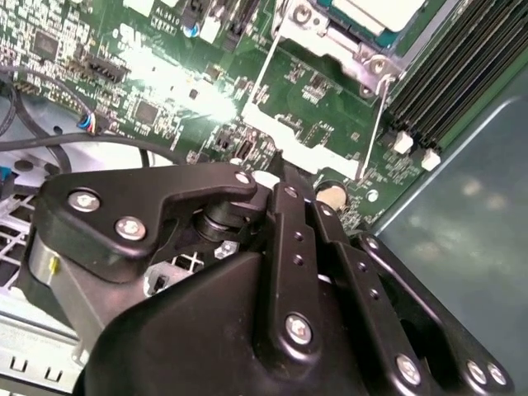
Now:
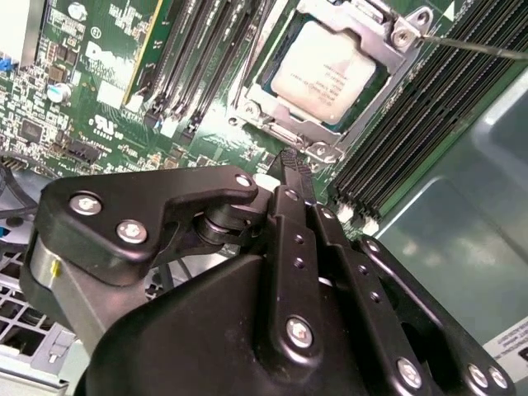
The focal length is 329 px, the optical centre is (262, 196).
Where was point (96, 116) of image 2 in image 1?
[122, 26]
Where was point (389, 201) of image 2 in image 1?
[452, 130]
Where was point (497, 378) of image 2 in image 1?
on the gripper
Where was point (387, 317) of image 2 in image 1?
on the gripper
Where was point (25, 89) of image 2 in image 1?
out of view
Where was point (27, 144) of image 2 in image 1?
[41, 63]
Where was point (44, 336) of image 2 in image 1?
hidden
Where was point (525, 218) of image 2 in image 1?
out of view
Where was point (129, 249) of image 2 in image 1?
on the gripper
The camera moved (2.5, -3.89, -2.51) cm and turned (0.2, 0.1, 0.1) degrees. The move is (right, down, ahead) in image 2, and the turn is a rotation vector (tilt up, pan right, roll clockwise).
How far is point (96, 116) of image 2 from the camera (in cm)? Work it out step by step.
In image 1: (122, 26)
Lens distortion: small
With the camera's turn undone = (122, 26) rotated by (-0.2, -0.1, -0.1) degrees = (121, 28)
Parallax in y = 28 - 116 = -88 px
Pixels from centre = 28 - 196 = -168 px
Depth = (focal length · move down - pixels from centre · move ahead) / parallax = (329 · (-3.89) - (-168) · (-2.51)) / (-88) = (-1279.81 - 421.68) / (-88) = -1701.49 / (-88) = 19.3 cm
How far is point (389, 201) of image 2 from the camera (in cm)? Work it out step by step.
In image 1: (452, 130)
Lens distortion: small
With the camera's turn undone = (452, 130) rotated by (-0.2, -0.1, -0.1) degrees = (451, 131)
Parallax in y = 131 - 201 = -70 px
Pixels from centre = 131 - 196 = -65 px
Depth = (focal length · move down - pixels from centre · move ahead) / parallax = (329 · (-3.89) - (-65) · (-2.51)) / (-70) = (-1279.81 - 163.15) / (-70) = -1442.96 / (-70) = 20.6 cm
